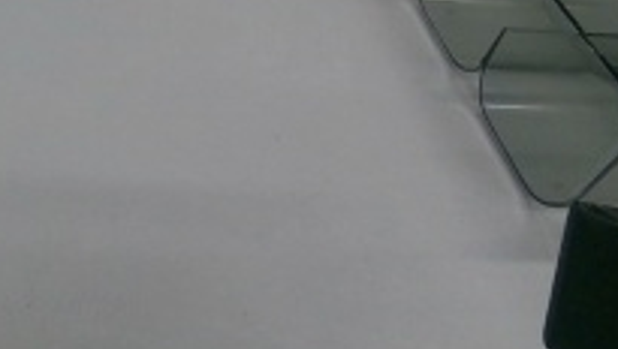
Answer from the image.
- distance between the spot at (137, 239) and the box at (589, 85) (centimetres): 13.0
- the spot at (354, 22) distance from lens (centimetres): 26.1
- the box at (589, 85) observed depth (centimetres): 19.7
- Distance (the spot at (459, 139), the spot at (275, 34)) (centimetres): 7.4
